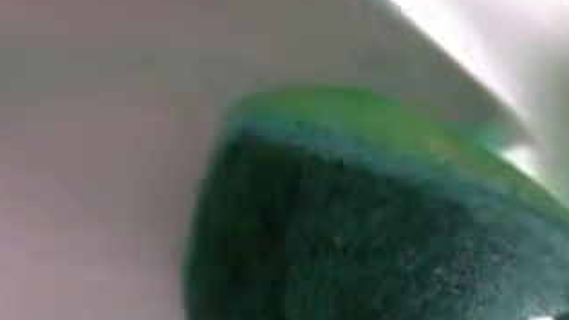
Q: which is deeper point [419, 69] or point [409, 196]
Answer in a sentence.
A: Comparing point [419, 69] with point [409, 196], the object at greater depth is point [419, 69].
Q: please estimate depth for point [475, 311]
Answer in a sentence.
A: The photo places point [475, 311] at a depth of 81 millimetres.
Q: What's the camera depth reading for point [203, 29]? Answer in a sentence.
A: The camera is separated from point [203, 29] by 87 millimetres.
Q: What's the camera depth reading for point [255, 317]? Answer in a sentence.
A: The depth of point [255, 317] is 91 millimetres.
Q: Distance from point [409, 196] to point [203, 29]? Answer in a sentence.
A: Measured in 3D, the distance from point [203, 29] to point [409, 196] is 38 millimetres.
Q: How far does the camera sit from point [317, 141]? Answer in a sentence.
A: In camera coordinates, point [317, 141] has a depth of 85 millimetres.
